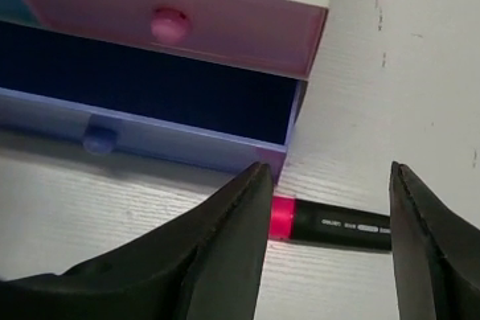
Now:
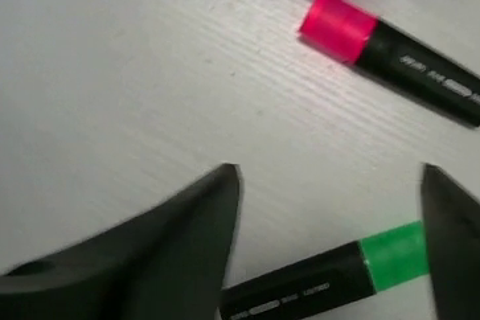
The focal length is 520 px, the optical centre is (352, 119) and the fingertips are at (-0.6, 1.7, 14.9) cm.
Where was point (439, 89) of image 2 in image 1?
[356, 233]
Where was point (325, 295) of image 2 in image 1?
out of view
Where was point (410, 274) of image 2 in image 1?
out of view
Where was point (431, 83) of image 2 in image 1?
[349, 232]
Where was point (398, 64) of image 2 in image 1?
[321, 226]
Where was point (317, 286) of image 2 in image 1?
out of view
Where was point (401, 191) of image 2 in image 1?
[355, 319]
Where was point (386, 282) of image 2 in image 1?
out of view
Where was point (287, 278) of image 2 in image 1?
out of view
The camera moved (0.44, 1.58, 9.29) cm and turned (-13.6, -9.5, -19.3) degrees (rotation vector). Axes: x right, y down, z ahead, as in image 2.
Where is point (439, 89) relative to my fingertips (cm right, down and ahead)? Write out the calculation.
Same point in image 1: (356, 233)
Lens distortion: small
With the camera's turn undone = (356, 233) rotated by (13.6, 9.5, 19.3) degrees = (424, 120)
Parallax in y = 120 - 89 = 31 px
Pixels from centre = 120 - 119 = 1 px
Depth = (focal length * move down - pixels from centre * move ahead) / parallax = (520 * 1.58 - 1 * 9.29) / 31 = (821.6 - 9.29) / 31 = 812.31 / 31 = 26.2 cm
Right of the camera = (x - centre x) * depth / focal length = (439 - 352) * 26.2 / 520 = 4.4 cm
Down from the camera = (y - centre y) * depth / focal length = (89 - 119) * 26.2 / 520 = -1.5 cm
From the fingertips = (right, down, depth) - fingertips = (4.4, -1.5, 26.2) - (-0.6, 1.7, 14.9) = (5.0, -3.2, 11.3) cm
Between the fingers? no
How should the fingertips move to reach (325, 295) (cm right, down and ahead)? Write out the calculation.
Same point in image 1: out of view, so can't triangulate
Depth ~ 24.5 cm
Right of the camera = (x - centre x) * depth / focal length = (325 - 352) * 24.5 / 520 = -1.3 cm
Down from the camera = (y - centre y) * depth / focal length = (295 - 119) * 24.5 / 520 = 8.3 cm
From the fingertips = (right, down, depth) - fingertips = (-1.3, 8.3, 24.5) - (-0.6, 1.7, 14.9) = (-0.7, 6.6, 9.6) cm
Between the fingers? no
